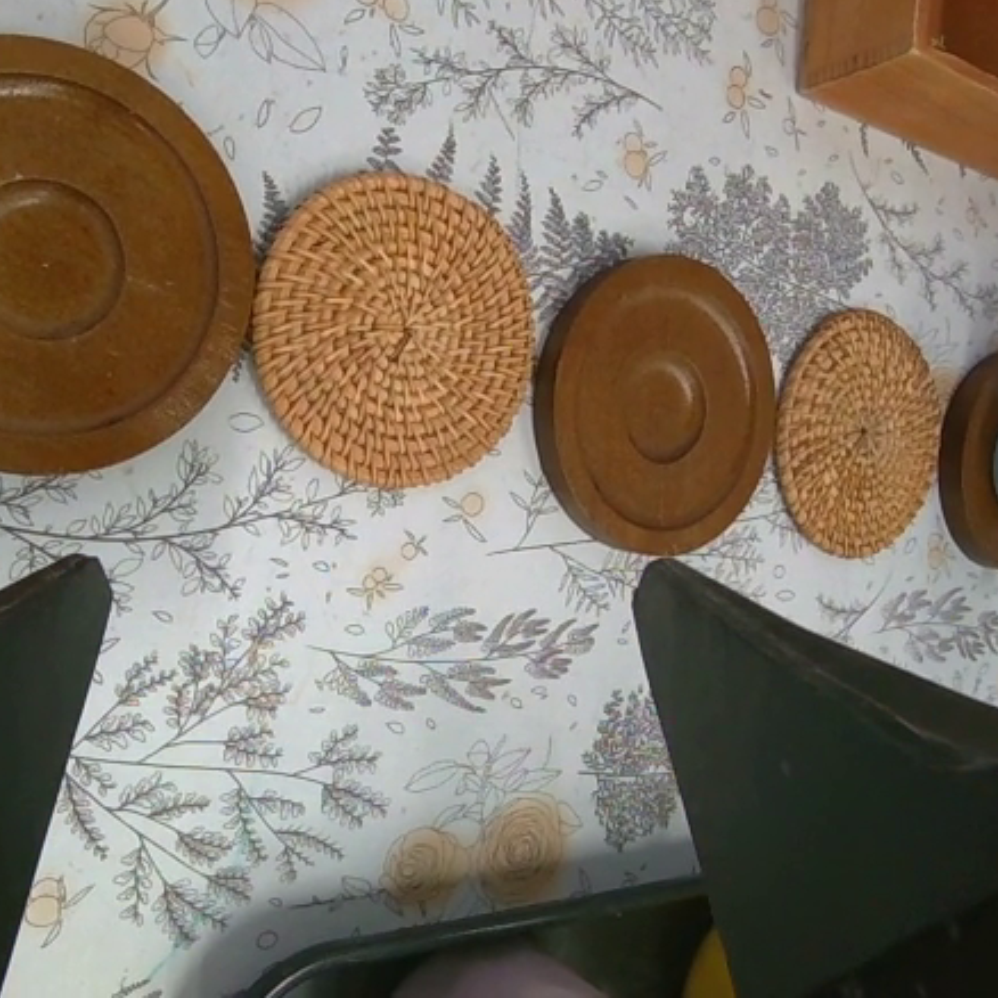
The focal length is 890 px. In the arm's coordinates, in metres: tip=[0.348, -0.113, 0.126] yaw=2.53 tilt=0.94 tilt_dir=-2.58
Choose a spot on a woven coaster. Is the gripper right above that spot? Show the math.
Woven coaster: pixel (393, 308)
Where the gripper would land: (182, 515)
Offset right in the picture ≈ 0.064 m
Offset up in the picture ≈ 0.061 m
Picture right, in the arm's axes = (cos(yaw), sin(yaw)) = (cos(2.53), sin(2.53)) = (-0.819, 0.574)
Picture up, in the arm's axes = (-sin(yaw), cos(yaw)) = (-0.574, -0.819)
Move = offset right × picture right + offset up × picture up = 0.064 × (-0.819, 0.574) + 0.061 × (-0.574, -0.819) = (-0.087, -0.013) m
New position = tip + move = (0.348, -0.113) + (-0.087, -0.013) = (0.261, -0.126) m
Distance to move = √((-0.087)² + (-0.013)²) = 0.088 m
Lined up (within 0.02 m)? 0.088 ≥ 0.02, so no
